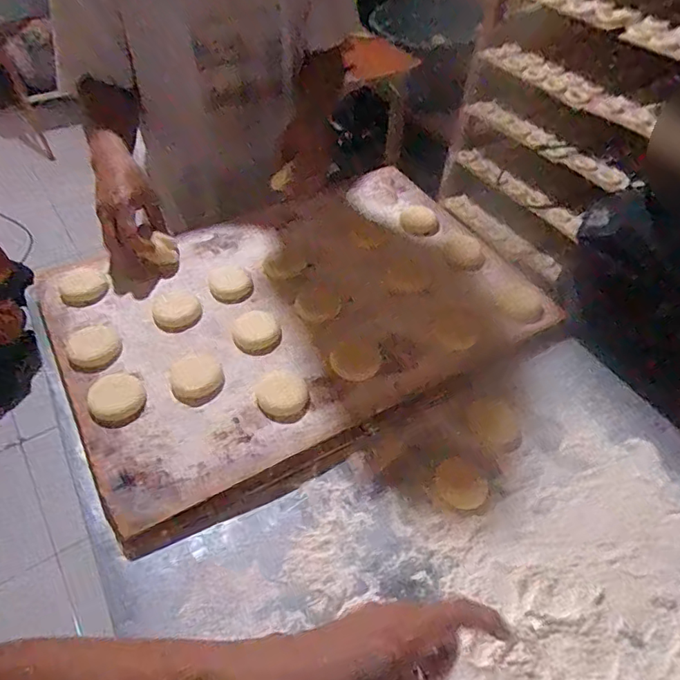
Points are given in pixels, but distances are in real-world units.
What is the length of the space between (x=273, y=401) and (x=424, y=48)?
1.55m

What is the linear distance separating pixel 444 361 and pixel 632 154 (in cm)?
131.6

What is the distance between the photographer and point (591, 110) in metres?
1.49

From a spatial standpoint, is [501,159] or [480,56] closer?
[480,56]

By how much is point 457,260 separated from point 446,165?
1.36 meters

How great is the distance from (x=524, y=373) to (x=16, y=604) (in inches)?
23.47

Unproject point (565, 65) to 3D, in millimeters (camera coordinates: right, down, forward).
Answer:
(691, -841, 1593)

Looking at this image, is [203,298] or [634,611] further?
[203,298]

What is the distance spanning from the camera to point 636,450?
1.984ft

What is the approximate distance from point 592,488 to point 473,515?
0.468 ft

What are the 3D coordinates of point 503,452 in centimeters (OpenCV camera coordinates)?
(18.9, 13.0, 60.1)

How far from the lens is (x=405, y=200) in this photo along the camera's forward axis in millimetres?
866

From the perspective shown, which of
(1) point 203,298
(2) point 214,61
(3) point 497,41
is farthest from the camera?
(3) point 497,41

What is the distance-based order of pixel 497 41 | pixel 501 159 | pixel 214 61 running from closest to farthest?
pixel 214 61, pixel 497 41, pixel 501 159

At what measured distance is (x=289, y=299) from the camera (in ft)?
2.35

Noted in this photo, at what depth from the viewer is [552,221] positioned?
1783 millimetres

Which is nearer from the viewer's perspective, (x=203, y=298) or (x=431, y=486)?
(x=431, y=486)

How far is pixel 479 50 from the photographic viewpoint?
1606 mm

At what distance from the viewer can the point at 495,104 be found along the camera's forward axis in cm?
172.0

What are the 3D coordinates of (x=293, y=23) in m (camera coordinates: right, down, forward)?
(-0.063, -0.429, 0.705)

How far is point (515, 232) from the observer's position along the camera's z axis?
1.93 meters

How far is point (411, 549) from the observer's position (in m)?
0.53

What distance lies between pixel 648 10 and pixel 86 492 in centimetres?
169.2
